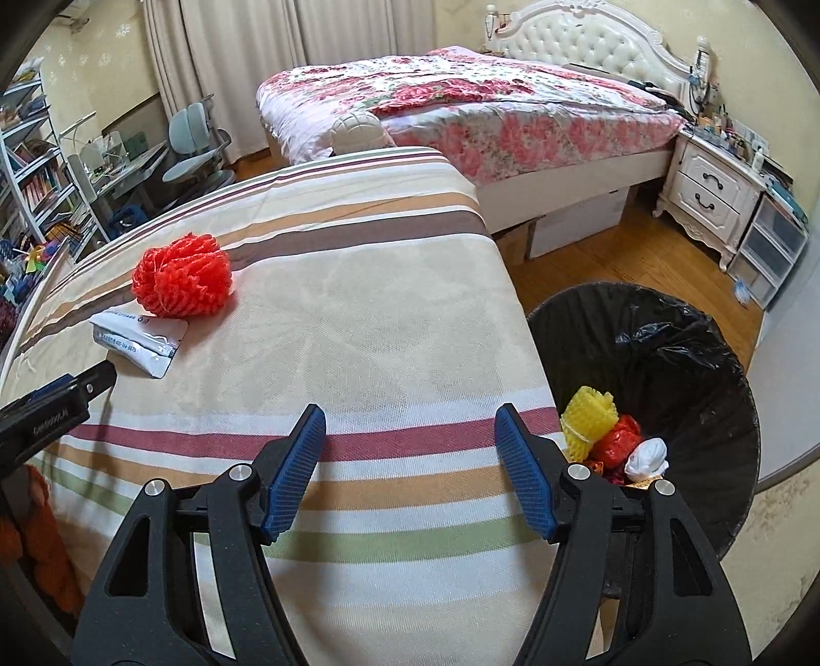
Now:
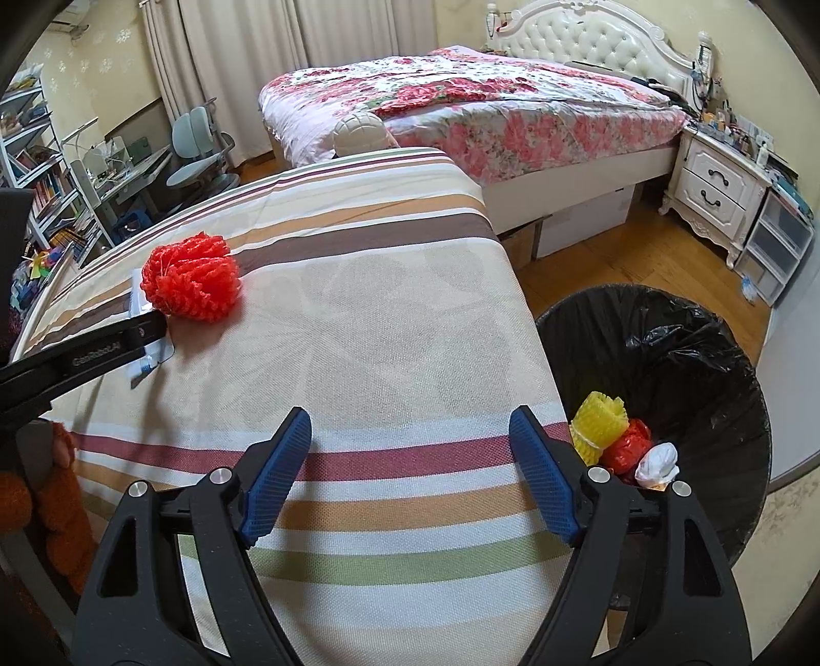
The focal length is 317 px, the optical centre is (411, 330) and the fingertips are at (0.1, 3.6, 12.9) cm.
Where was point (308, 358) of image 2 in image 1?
[307, 346]
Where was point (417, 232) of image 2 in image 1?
[413, 228]
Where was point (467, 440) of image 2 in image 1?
[458, 422]
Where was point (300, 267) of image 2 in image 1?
[299, 260]
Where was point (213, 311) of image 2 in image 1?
[210, 303]
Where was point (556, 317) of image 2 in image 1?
[547, 313]
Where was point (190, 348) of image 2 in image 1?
[190, 337]
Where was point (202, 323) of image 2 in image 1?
[200, 315]
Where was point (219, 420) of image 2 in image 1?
[220, 405]
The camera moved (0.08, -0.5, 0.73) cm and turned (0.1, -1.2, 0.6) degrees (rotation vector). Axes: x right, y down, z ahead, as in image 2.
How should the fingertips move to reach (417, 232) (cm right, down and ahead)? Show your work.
Same point in image 1: (413, 228)
Lens distortion: small
Without the rotation = (413, 228) rotated by (-0.1, 1.2, -0.6) degrees = (419, 229)
Shift in y = 229 - 232 = -3 px, too small to triangulate
Depth ≈ 19.7 cm
Right of the camera ≈ 0.4 cm
Down from the camera ≈ -6.3 cm
Offset = (right, down, depth) - fingertips = (0.4, -6.3, 19.7) - (0.1, 3.6, 12.9) = (0.3, -9.9, 6.8) cm
Between the fingers? no
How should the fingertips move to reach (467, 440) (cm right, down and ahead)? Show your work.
Same point in image 1: (458, 422)
Lens distortion: too large to triangulate
Depth ≈ 11.4 cm
Right of the camera ≈ 2.1 cm
Down from the camera ≈ 4.2 cm
Offset = (right, down, depth) - fingertips = (2.1, 4.2, 11.4) - (0.1, 3.6, 12.9) = (2.0, 0.6, -1.5) cm
Between the fingers? maybe
